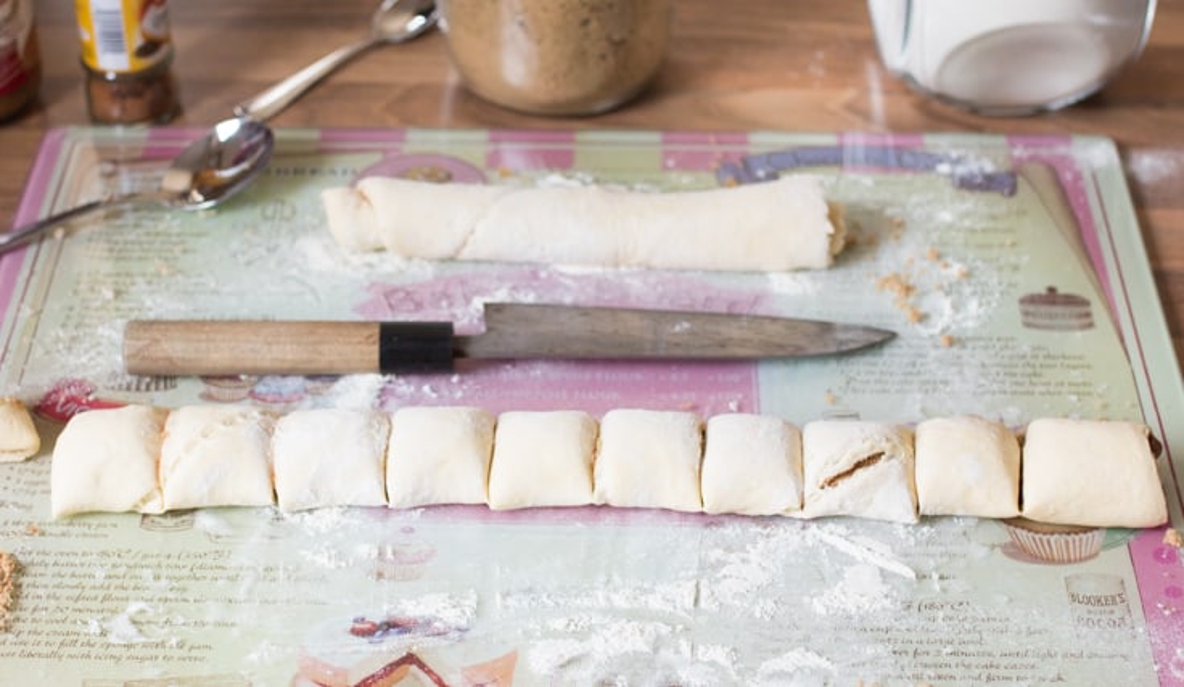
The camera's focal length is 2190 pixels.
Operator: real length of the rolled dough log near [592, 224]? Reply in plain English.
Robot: Estimated 206mm.
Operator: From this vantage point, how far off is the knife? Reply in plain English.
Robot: 832mm or so.
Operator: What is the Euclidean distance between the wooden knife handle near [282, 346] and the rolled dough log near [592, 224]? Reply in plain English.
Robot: 134mm
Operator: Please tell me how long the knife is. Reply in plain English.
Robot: Around 291mm long.
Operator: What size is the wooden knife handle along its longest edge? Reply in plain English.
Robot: It's 124mm long.
